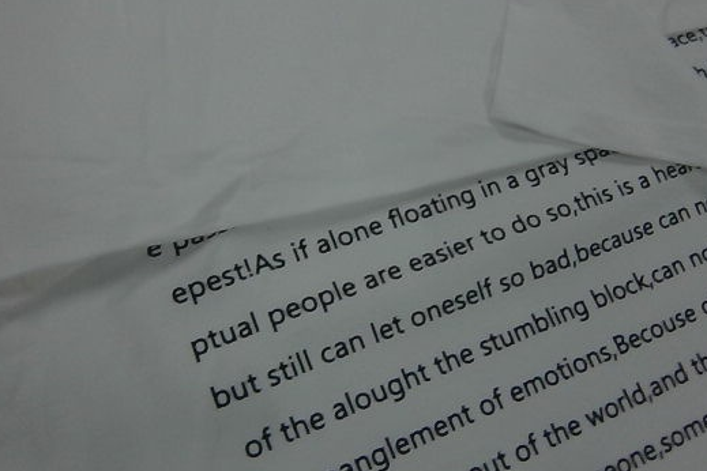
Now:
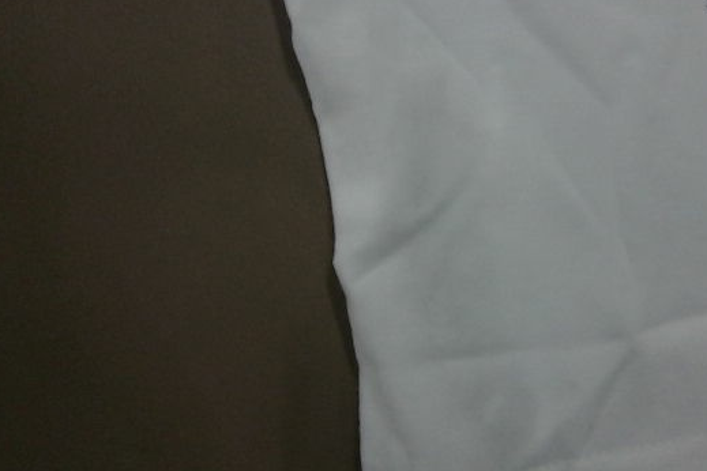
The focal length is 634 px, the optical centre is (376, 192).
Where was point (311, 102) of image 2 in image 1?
out of view
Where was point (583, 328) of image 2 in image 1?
out of view
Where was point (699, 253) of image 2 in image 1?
out of view
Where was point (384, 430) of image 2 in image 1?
out of view
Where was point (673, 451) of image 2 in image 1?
out of view
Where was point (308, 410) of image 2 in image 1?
out of view
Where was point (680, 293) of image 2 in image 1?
out of view
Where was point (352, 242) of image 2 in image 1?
out of view
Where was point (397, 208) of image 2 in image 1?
out of view
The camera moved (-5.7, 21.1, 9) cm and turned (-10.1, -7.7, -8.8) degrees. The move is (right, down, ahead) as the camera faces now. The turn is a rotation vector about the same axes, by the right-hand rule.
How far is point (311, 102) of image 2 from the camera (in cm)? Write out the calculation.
In image 1: out of view, so can't triangulate
Estimated depth ≈ 15.2 cm
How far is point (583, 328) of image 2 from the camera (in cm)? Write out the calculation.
In image 1: out of view, so can't triangulate
Estimated depth ≈ 14.9 cm
